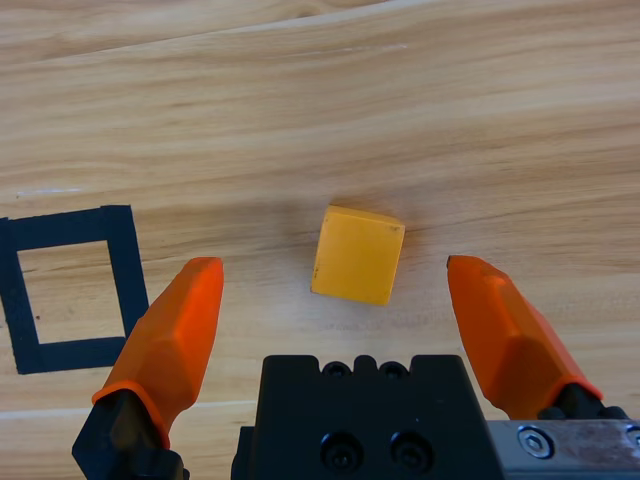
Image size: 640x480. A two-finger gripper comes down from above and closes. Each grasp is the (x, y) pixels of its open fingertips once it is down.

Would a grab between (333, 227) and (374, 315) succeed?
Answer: No

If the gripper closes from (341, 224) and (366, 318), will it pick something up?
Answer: No

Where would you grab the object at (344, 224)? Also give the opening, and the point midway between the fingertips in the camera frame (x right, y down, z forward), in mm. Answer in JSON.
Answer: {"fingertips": [[302, 238], [412, 259]], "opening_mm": 61, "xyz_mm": [20, 0, 215]}

